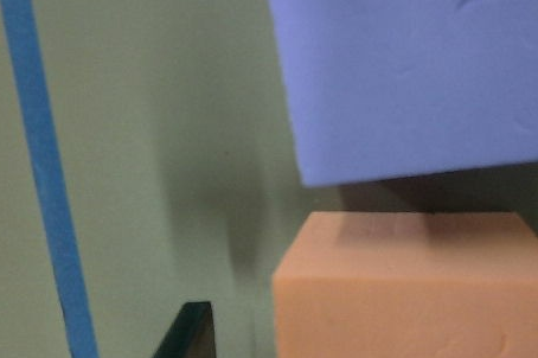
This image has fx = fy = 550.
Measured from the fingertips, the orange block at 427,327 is 4.8 centimeters away.
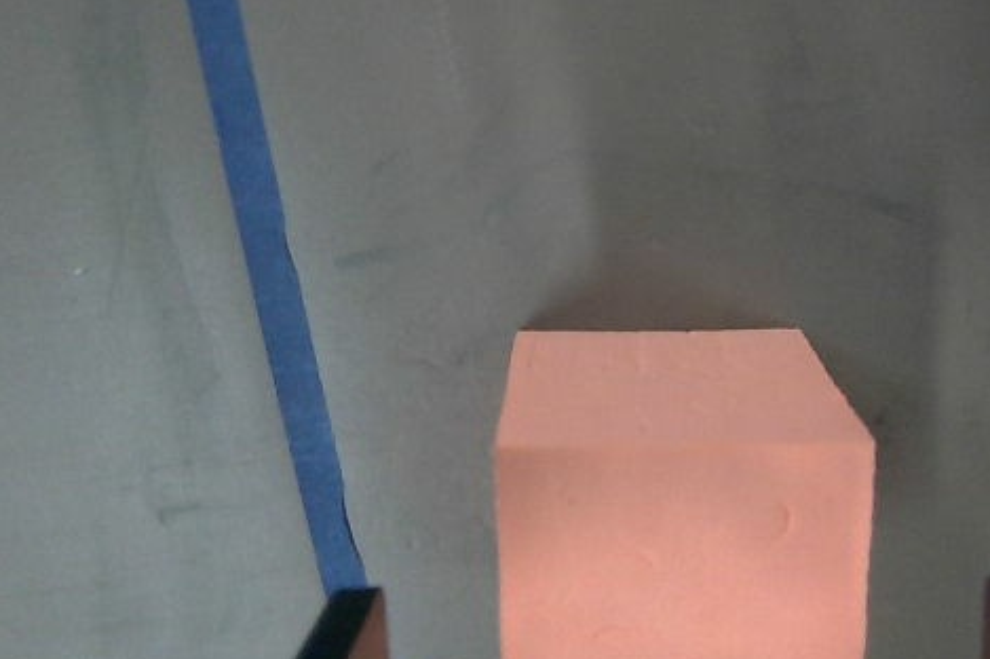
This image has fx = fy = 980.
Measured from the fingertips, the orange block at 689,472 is 2.4 centimeters away.
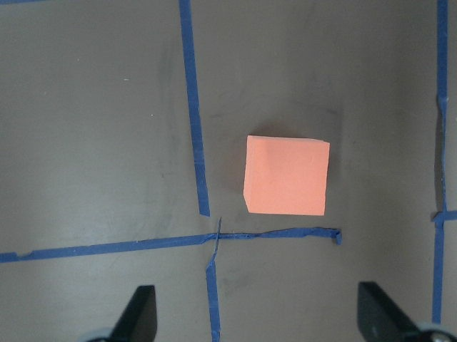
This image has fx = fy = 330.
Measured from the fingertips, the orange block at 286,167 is 12.4 centimeters away.
